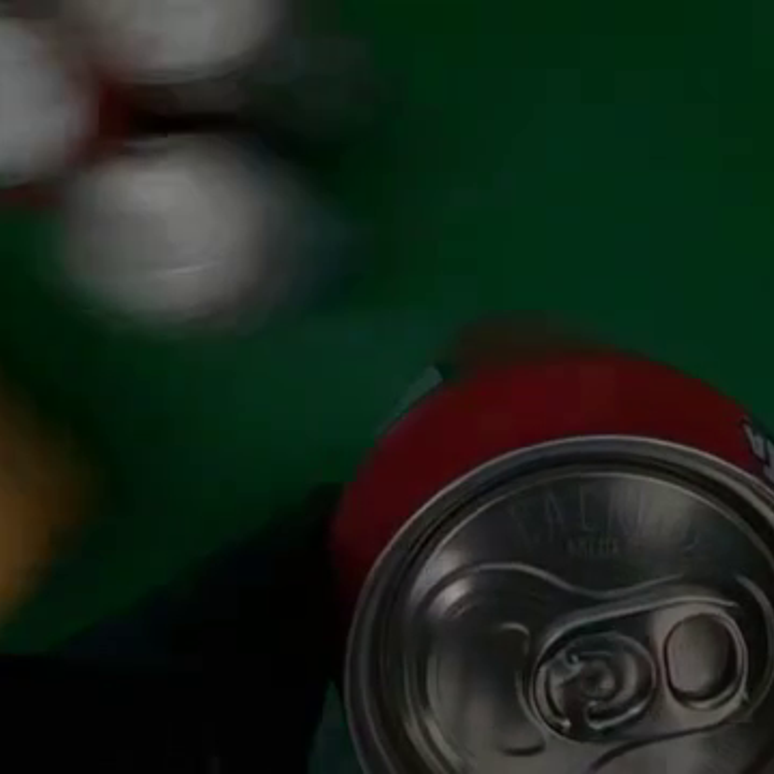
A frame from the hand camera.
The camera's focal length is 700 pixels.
Straight-line range from the fingertips to the silver can at (598, 633): thirty-six millimetres.
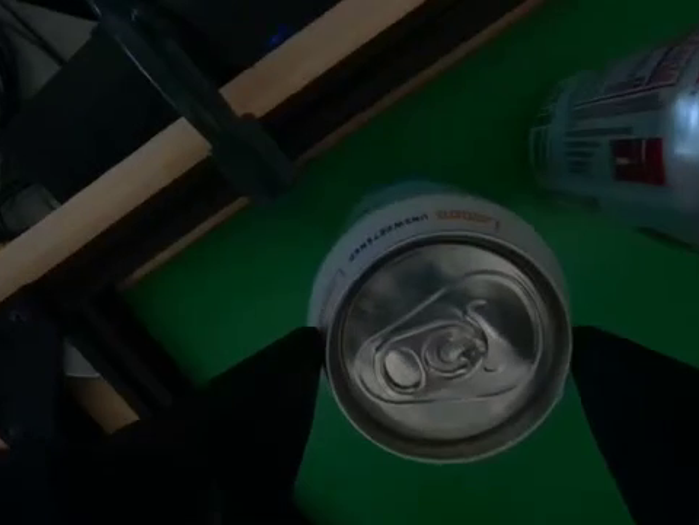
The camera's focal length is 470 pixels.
Straight-line range from the fingertips to the can at (696, 139): sixty-nine millimetres.
